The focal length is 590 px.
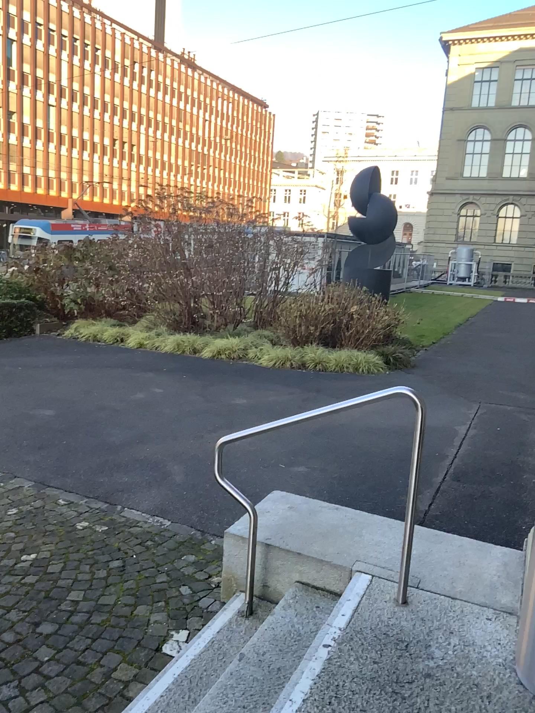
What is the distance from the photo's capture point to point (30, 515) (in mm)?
4168

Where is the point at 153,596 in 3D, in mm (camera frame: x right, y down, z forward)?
(-628, 1374, 3293)

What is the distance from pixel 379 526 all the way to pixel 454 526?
133cm

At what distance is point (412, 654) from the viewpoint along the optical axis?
7.68ft

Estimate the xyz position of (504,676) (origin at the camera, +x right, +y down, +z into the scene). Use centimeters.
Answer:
(90, 124, 223)

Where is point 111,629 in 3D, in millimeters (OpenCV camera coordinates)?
(-782, 1418, 2994)

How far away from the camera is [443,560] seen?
3.08m

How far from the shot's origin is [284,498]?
12.1 feet

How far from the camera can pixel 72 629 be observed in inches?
117

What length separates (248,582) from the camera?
122 inches

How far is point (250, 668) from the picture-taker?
94.9 inches

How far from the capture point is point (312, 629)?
8.62 ft

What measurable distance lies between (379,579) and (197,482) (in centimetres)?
232

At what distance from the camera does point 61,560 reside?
3611 millimetres
